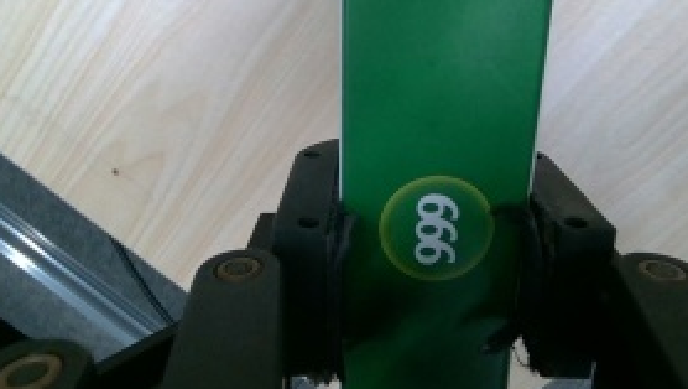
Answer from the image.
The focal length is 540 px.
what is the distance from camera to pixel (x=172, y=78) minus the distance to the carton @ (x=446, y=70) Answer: The depth of pixel (x=172, y=78) exceeds that of the carton @ (x=446, y=70) by 7.3 inches.
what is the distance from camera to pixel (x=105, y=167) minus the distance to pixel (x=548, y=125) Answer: The depth of pixel (x=105, y=167) exceeds that of pixel (x=548, y=125) by 1.7 inches.
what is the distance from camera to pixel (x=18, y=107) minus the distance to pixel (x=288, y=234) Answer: The depth of pixel (x=18, y=107) exceeds that of pixel (x=288, y=234) by 8.0 inches.
